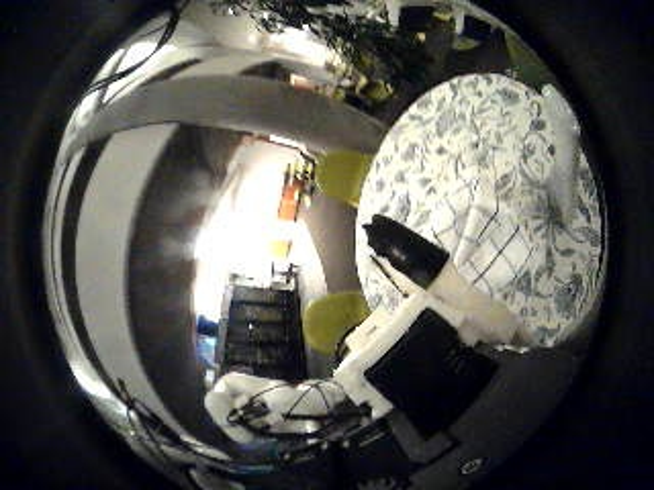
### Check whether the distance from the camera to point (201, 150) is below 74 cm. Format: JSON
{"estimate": false}

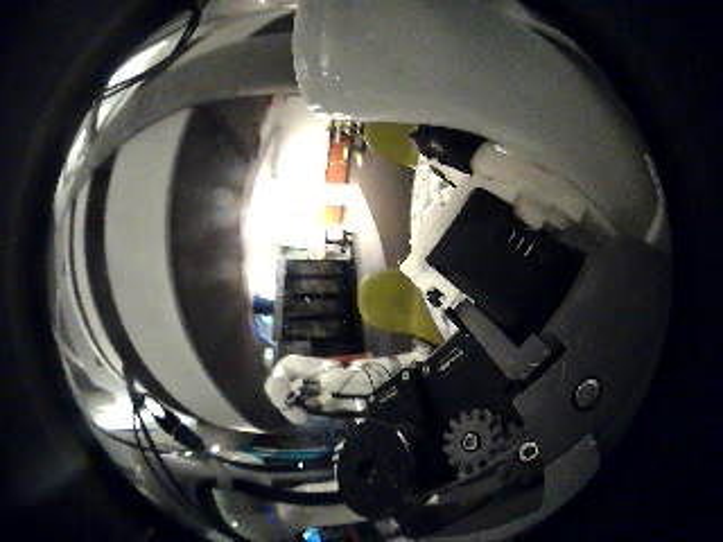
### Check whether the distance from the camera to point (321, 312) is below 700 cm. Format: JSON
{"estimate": true}

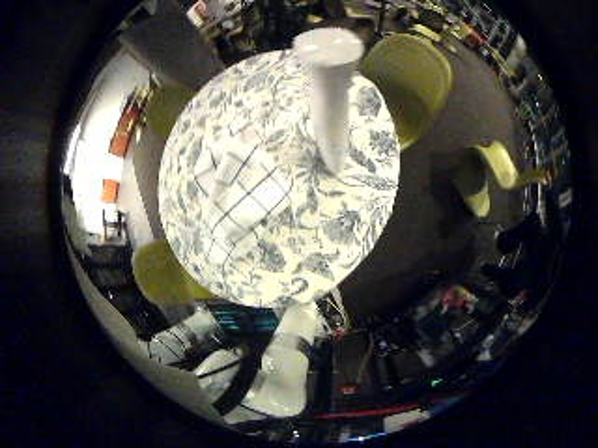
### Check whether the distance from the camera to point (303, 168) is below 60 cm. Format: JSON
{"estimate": true}

